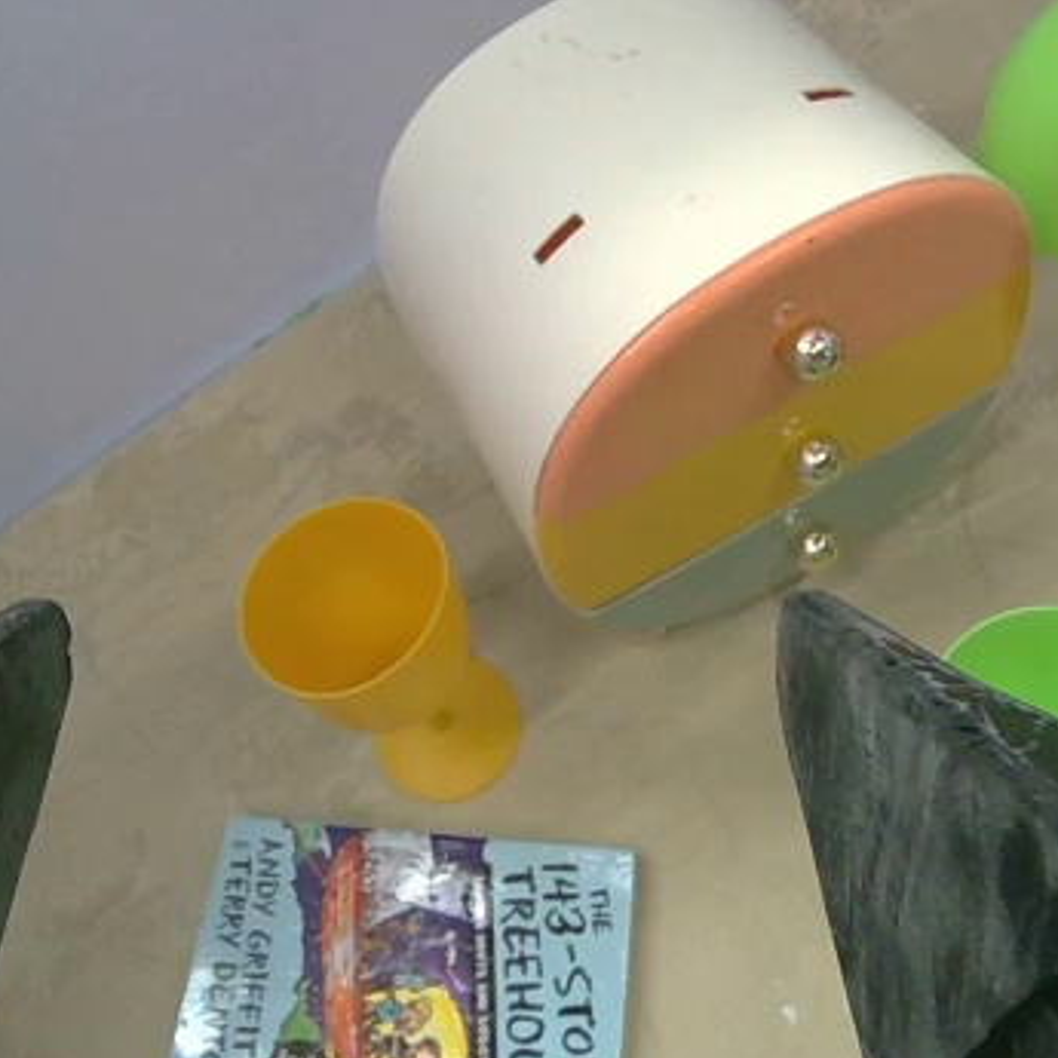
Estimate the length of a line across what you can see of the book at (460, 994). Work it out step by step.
Real span ≈ 19.7 cm
Endpoints: (190, 970), (624, 1010)
Span in pixels = √((624 − 190)² + (1010 − 970)²) = 436 px
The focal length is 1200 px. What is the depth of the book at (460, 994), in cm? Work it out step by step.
Depth = focal length × real span ÷ span in pixels = 1200 × 19.7 ÷ 436 = 54.2 cm
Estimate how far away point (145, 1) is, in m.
0.59
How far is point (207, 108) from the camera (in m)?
0.65
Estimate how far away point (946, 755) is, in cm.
9.6
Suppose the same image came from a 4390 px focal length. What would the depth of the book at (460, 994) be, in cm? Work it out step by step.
Depth = focal length × real span ÷ span in pixels = 4390 × 19.7 ÷ 436 = 198.4 cm
